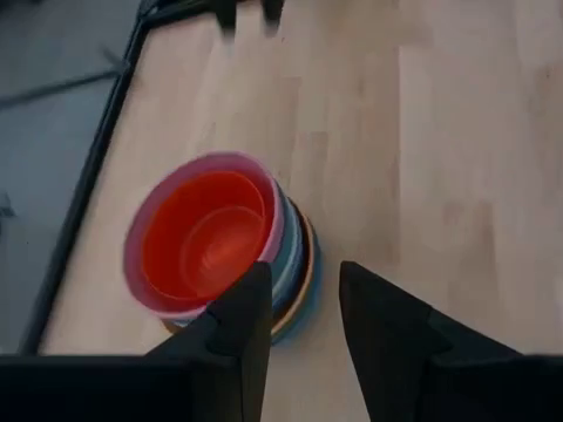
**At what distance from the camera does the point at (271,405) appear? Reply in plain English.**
From the viewpoint of this photo, the point at (271,405) is 37.2cm away.

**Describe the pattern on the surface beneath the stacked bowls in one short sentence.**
It has a light wood-grain pattern made up of plank-like strips.

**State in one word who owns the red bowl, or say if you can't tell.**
Unknown

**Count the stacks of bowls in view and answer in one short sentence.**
There is one stack of bowls.

